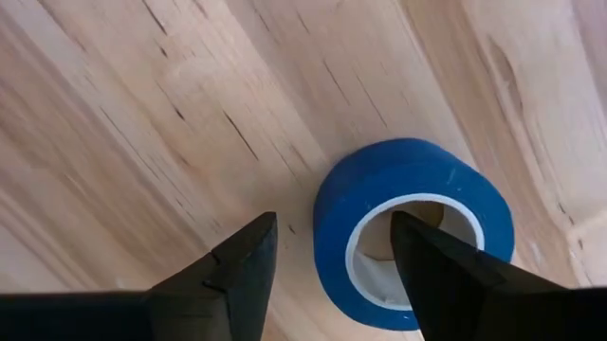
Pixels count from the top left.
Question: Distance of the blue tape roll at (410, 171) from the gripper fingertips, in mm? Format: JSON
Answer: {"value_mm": 37}

